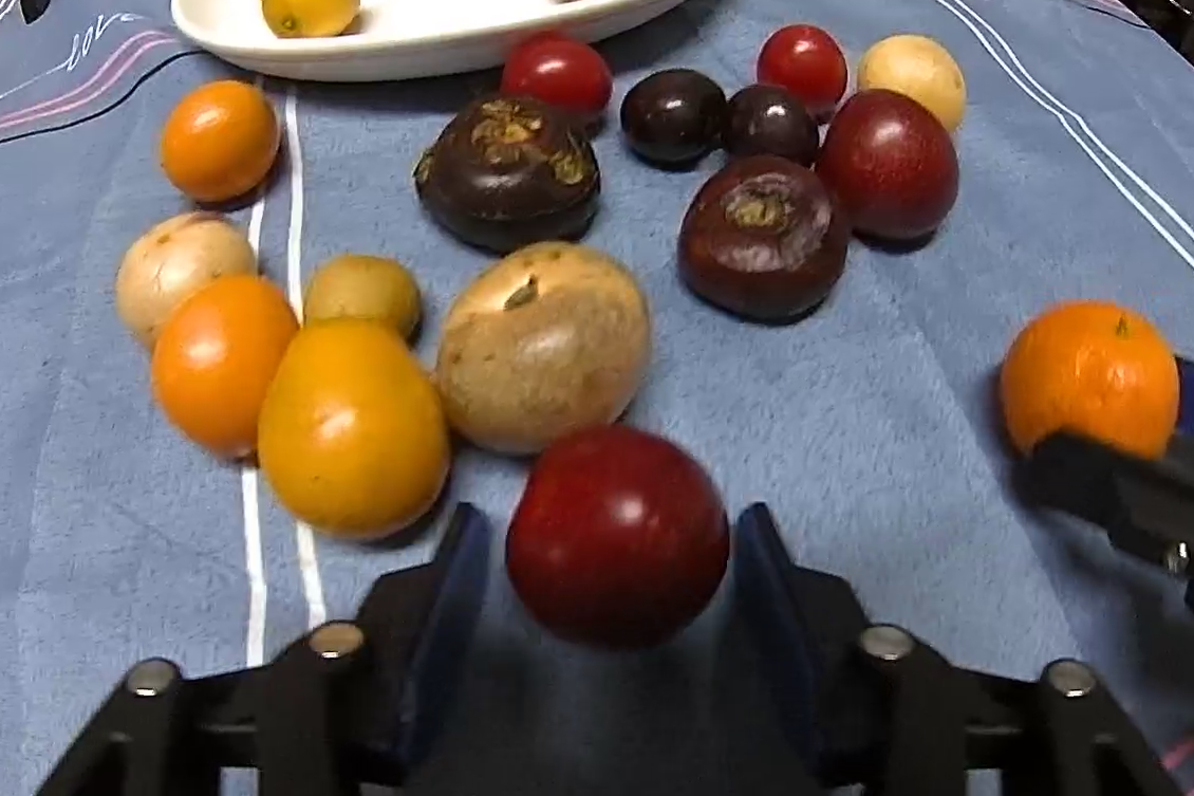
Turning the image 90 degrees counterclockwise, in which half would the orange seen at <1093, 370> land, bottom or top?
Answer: Top
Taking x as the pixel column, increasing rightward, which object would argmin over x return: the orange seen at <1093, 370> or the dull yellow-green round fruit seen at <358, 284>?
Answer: The dull yellow-green round fruit
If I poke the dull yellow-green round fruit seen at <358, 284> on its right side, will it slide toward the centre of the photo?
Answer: No
